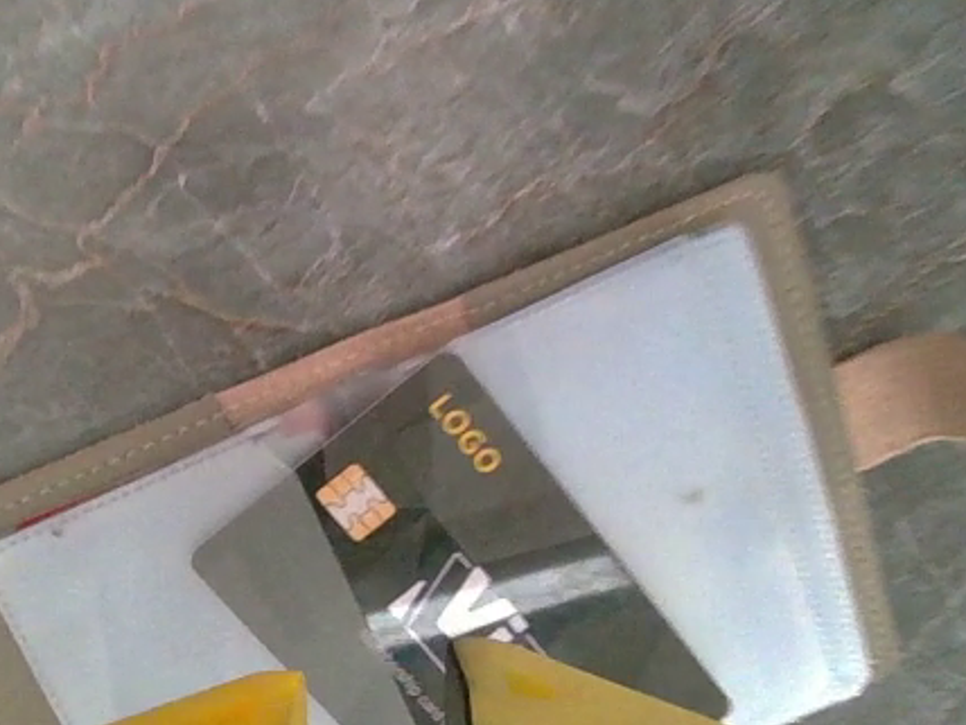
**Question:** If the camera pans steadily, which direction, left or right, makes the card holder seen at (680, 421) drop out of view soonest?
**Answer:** left

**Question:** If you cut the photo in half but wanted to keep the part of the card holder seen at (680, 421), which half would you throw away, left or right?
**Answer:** left

